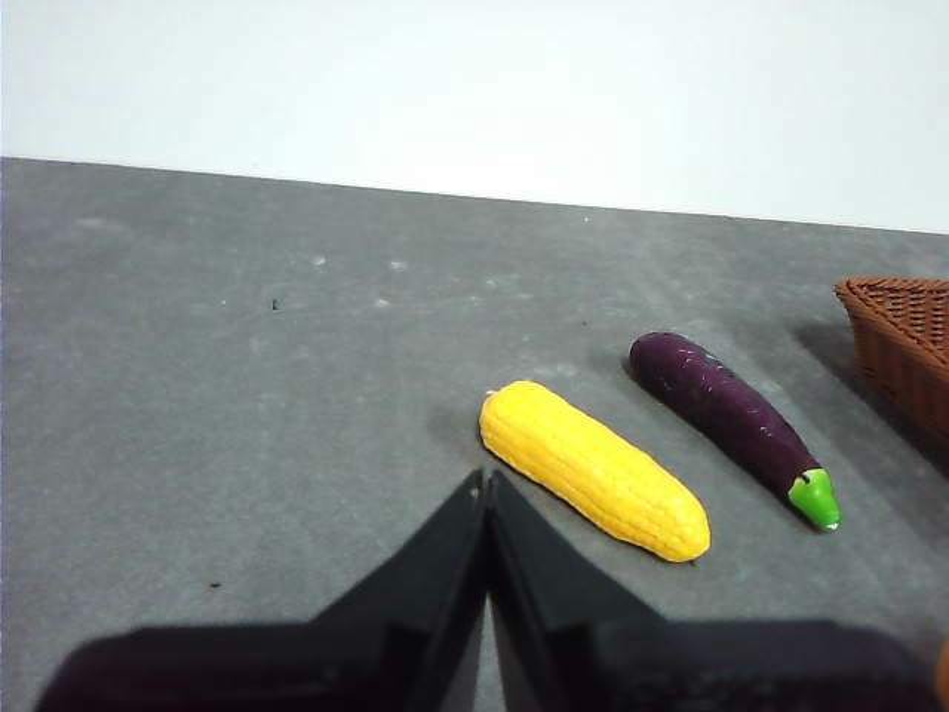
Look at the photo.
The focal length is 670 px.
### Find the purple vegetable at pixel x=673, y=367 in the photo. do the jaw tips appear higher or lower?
The jaw tips are lower in the photo.

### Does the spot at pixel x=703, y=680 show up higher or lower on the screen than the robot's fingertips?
The spot at pixel x=703, y=680 is lower in the photo.

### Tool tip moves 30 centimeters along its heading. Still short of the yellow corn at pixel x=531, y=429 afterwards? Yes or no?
no

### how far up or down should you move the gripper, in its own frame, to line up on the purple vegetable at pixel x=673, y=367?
Shift 8.6 centimeters down.

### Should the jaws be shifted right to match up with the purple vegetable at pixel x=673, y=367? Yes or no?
yes

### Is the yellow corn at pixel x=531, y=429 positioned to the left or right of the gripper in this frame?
Looks like right.

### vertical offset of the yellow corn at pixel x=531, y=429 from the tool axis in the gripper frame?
You'd move 8.6 centimeters down.

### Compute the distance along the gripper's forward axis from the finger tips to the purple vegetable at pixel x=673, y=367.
Looks like 28.9 centimeters.

